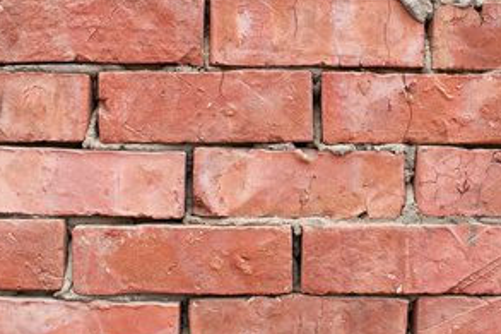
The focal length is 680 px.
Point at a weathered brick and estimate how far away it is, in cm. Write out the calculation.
Position in the image: (296, 331)
Opposite edges: (192, 333), (404, 331)
Size in pixels = √((404 - 192)² + (333 - 331)²) = 212 px
True size ≈ 21.6 cm
Depth = focal length × true size / size in pixels = 680 × 21.6 / 212 = 69.3 cm
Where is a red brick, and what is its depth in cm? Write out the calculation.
Position in the image: (182, 259)
Opposite edges: (74, 259), (291, 261)
Size in pixels = √((291 - 74)² + (261 - 259)²) = 217 px
True size ≈ 21.9 cm
Depth = focal length × true size / size in pixels = 680 × 21.9 / 217 = 68.6 cm
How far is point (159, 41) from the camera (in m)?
0.689
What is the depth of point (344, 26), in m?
0.694
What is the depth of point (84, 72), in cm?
69.5
